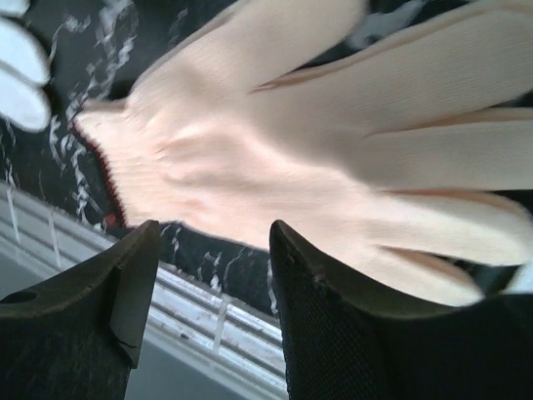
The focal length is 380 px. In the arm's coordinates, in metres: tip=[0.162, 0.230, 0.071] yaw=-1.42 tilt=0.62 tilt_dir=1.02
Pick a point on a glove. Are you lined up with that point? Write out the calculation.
Glove: at (375, 149)
Going straight down, the gripper lands at: (257, 184)
Offset right in the picture: about 0.047 m
Offset up in the picture: about 0.026 m
Picture right, in the arm's axes = (cos(yaw), sin(yaw)) = (cos(-1.42), sin(-1.42)) = (0.150, -0.989)
Picture up, in the arm's axes = (-sin(yaw), cos(yaw)) = (0.989, 0.150)
Move = offset right * picture right + offset up * picture up = 0.047 * (0.150, -0.989) + 0.026 * (0.989, 0.150) = (0.033, -0.043) m
New position = tip + move = (0.162, 0.230) + (0.033, -0.043) = (0.195, 0.187) m
Distance to move = sqrt(0.033^2 + (-0.043)^2) = 0.054 m
Lined up (within 0.02 m)? 0.054 >= 0.02, so no
